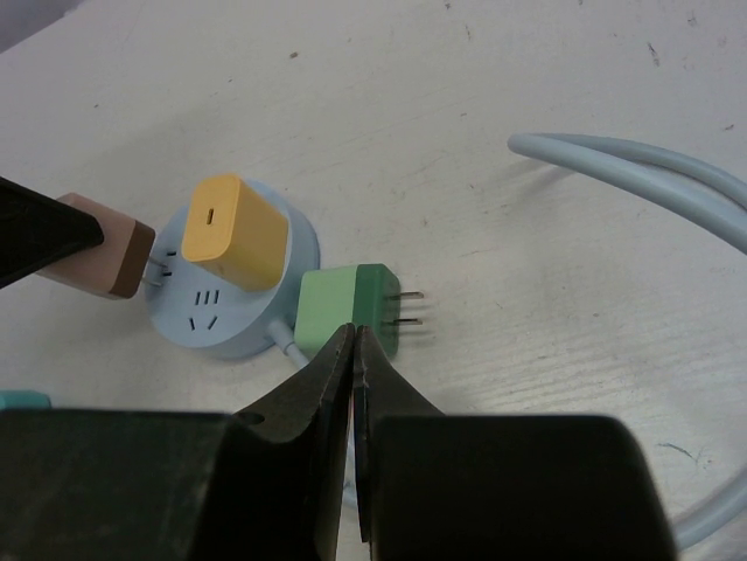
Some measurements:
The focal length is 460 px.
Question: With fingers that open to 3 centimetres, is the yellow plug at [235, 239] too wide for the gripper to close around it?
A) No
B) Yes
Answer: B

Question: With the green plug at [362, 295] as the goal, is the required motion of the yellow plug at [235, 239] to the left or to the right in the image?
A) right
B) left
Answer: A

